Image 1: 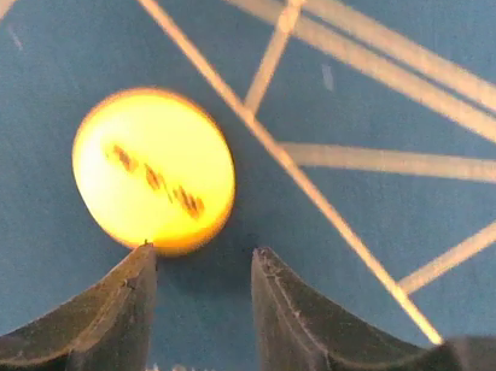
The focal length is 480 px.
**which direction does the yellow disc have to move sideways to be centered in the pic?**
Right.

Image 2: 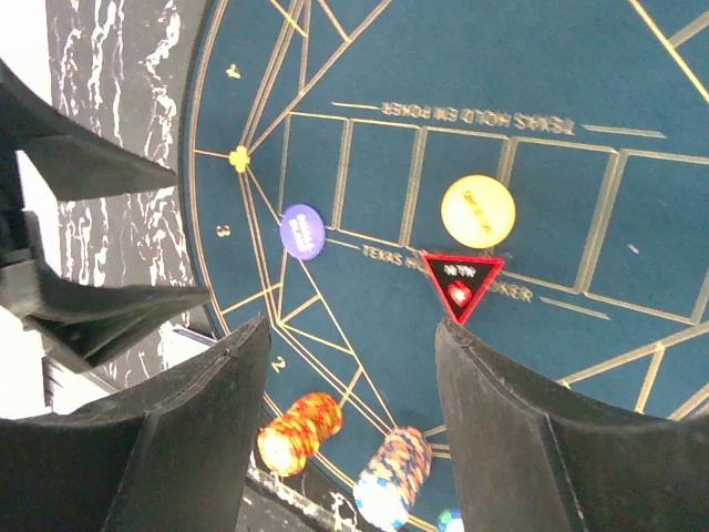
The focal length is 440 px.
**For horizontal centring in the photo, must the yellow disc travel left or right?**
Left.

